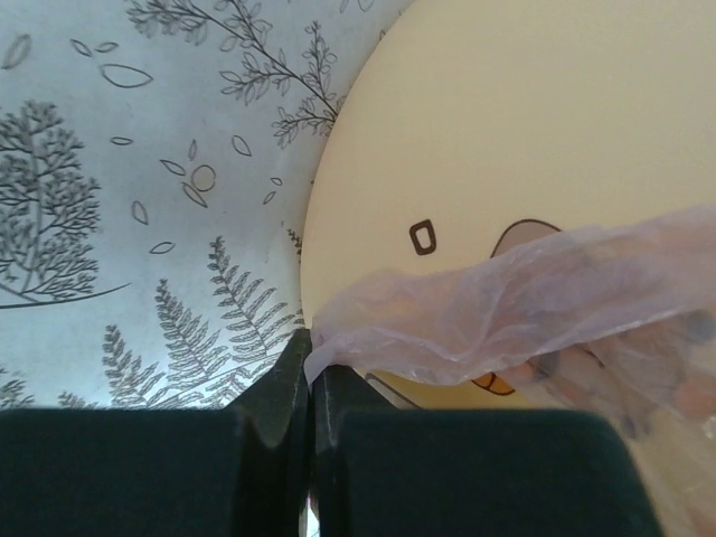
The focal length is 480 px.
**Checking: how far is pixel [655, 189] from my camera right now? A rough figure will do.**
about 11 cm

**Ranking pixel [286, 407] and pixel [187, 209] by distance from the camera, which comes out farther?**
pixel [187, 209]

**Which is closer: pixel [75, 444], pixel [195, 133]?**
pixel [75, 444]

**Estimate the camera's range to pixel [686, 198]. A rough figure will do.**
about 11 cm

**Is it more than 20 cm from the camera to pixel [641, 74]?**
no

